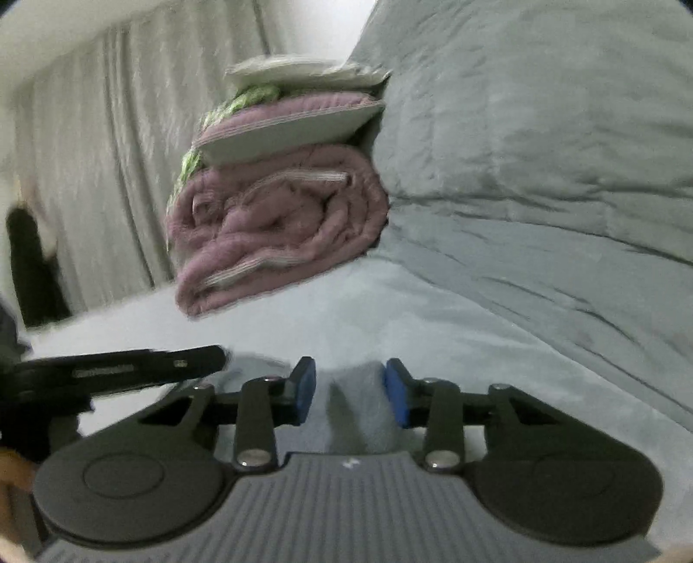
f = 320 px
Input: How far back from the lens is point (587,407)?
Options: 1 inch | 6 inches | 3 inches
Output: 6 inches
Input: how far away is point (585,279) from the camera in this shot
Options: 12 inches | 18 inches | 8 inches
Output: 8 inches
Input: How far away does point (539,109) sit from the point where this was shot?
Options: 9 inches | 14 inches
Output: 9 inches
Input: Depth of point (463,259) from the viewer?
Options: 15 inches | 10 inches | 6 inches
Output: 15 inches
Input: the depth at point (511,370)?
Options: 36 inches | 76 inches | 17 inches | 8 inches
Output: 8 inches
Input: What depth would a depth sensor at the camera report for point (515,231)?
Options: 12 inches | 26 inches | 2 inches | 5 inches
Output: 12 inches
